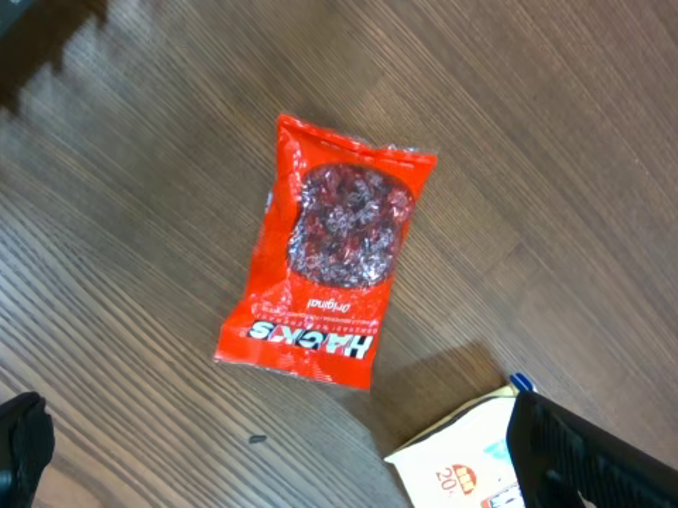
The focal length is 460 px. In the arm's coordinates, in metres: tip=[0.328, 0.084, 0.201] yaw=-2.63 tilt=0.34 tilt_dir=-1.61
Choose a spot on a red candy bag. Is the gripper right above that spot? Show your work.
Red candy bag: pixel (300, 330)
Where the gripper would land: (219, 252)
Error right in the image ≈ 0.050 m
Error up in the image ≈ -0.050 m
Image right, in the arm's axes = (cos(yaw), sin(yaw)) = (cos(-2.63), sin(-2.63)) = (-0.872, -0.490)
Image up, in the arm's axes = (-sin(yaw), cos(yaw)) = (0.490, -0.872)
Move = error right × image right + error up × image up = 0.050 × (-0.872, -0.490) + (-0.050) × (0.490, -0.872) = (-0.068, 0.019) m
New position = tip + move = (0.328, 0.084) + (-0.068, 0.019) = (0.260, 0.103) m
Length of the move = √((-0.068)² + 0.019²) = 0.071 m
Lined up (within 0.02 m)? 0.071 ≥ 0.02, so no
